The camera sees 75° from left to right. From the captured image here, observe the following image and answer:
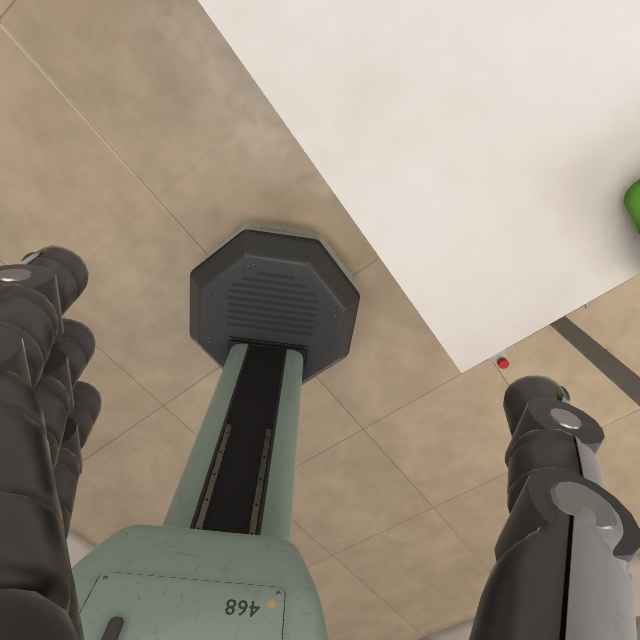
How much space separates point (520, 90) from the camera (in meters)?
0.536

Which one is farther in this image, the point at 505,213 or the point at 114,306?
the point at 114,306

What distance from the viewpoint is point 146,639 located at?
388 mm

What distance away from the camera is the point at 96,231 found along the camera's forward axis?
140.6cm

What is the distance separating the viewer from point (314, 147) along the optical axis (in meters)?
0.567

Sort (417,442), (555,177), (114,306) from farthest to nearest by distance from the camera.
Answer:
(417,442) > (114,306) > (555,177)

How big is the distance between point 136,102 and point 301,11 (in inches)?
37.20

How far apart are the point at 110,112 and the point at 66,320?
139.8 cm

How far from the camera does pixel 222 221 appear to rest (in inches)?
54.72

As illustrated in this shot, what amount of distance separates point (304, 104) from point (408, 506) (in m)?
1.913

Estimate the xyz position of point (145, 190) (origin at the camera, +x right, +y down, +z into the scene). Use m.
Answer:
(-0.567, -0.421, 1.347)

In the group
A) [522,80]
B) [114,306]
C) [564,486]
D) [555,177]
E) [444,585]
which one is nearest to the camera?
[564,486]

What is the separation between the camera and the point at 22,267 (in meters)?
0.099

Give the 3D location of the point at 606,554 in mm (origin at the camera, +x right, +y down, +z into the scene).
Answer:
(51, 42, 74)

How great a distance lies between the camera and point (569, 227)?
2.012 feet

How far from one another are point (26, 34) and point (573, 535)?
162.6cm

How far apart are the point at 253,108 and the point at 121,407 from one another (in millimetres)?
1280

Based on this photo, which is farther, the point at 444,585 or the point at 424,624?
the point at 424,624

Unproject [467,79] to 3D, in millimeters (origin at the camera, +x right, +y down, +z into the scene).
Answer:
(189, -308, 530)

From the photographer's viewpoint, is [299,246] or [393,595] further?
[393,595]

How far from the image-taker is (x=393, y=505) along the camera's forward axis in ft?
6.504

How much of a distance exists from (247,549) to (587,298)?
624 mm

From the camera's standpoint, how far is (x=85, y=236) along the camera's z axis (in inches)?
55.68
